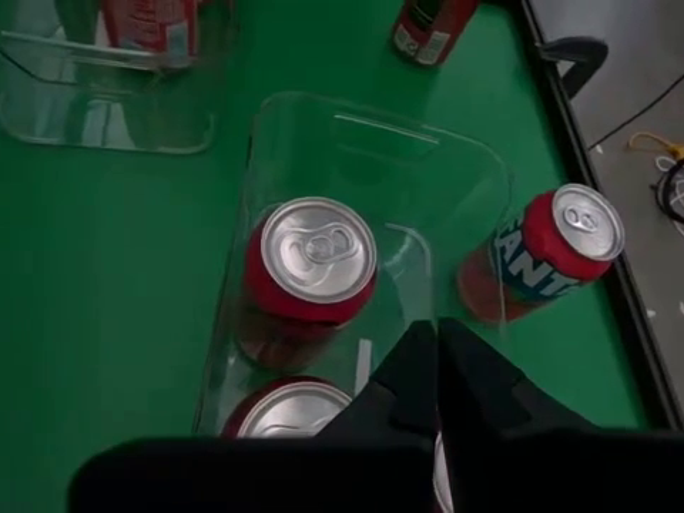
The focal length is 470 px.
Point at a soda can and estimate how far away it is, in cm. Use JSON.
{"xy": [429, 23], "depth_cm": 43.9}
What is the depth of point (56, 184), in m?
0.32
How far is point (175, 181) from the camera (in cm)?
34.6
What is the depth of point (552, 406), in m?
0.07
